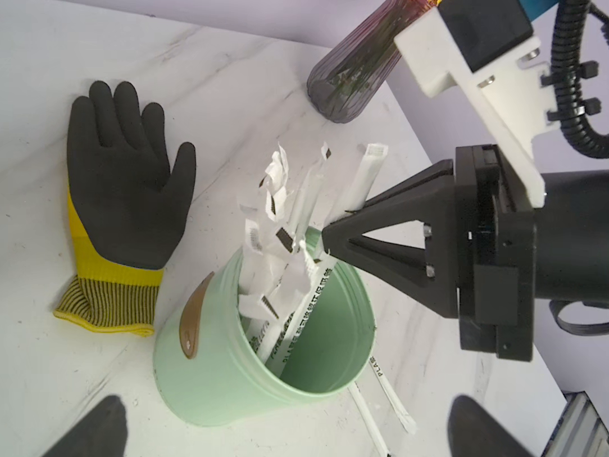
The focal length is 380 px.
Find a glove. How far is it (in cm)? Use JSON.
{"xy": [130, 201], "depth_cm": 35.0}
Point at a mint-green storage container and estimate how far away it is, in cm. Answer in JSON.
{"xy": [220, 386], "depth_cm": 23.5}
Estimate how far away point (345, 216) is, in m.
0.22
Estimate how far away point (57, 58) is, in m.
0.39
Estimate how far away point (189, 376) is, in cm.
26.1
